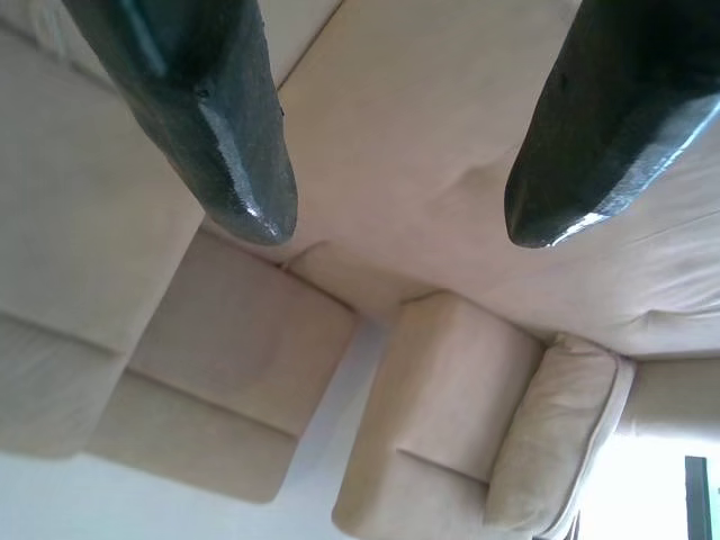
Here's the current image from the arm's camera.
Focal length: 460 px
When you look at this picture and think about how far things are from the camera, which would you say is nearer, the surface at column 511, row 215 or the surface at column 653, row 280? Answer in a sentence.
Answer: Depth-wise, of the surface at column 511, row 215 and the surface at column 653, row 280, the nearer is the surface at column 511, row 215.
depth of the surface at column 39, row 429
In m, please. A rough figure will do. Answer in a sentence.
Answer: From the viewpoint of this photo, the surface at column 39, row 429 is 0.83 metres away.
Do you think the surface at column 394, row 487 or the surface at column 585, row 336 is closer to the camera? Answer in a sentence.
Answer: Comparing how far the surface at column 394, row 487 and the surface at column 585, row 336 are from the camera, the nearer is the surface at column 394, row 487.
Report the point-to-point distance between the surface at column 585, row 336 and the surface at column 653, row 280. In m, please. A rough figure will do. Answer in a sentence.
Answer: Taking depth into account, the surface at column 585, row 336 and the surface at column 653, row 280 are 0.23 metres apart.
